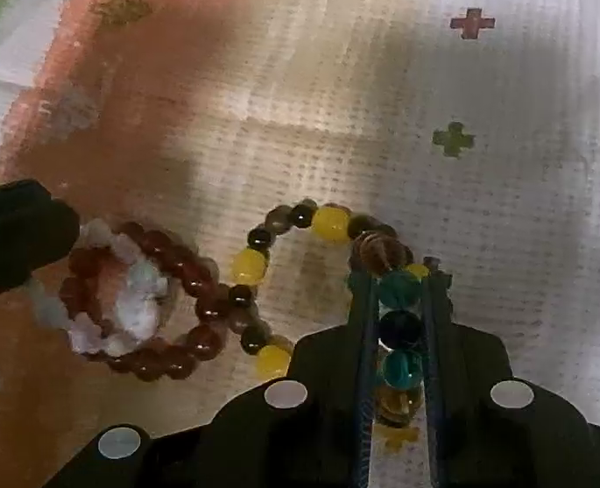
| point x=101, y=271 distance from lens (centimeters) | 22 |
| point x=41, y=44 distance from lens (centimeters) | 28 |
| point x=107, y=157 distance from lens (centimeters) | 24 |
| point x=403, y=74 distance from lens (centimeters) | 21 |
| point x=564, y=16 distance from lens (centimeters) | 20 |
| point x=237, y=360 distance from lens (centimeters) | 20 |
